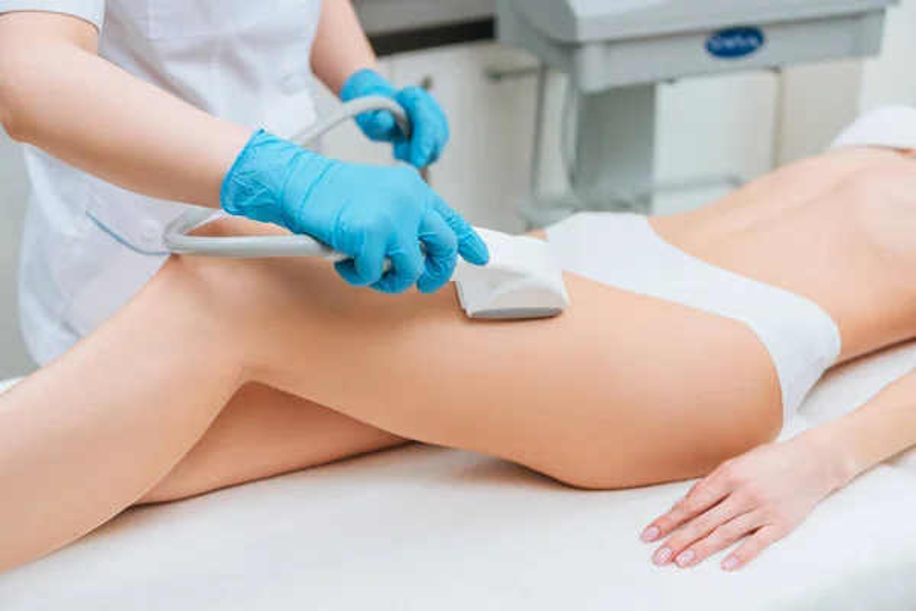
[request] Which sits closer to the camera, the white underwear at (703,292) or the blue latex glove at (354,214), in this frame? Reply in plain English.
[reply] Of the white underwear at (703,292) and the blue latex glove at (354,214), the camera is closer to the blue latex glove.
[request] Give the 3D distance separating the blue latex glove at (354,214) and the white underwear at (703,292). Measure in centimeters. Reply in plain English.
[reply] Straight-line distance, the blue latex glove at (354,214) to the white underwear at (703,292): 36.3 cm.
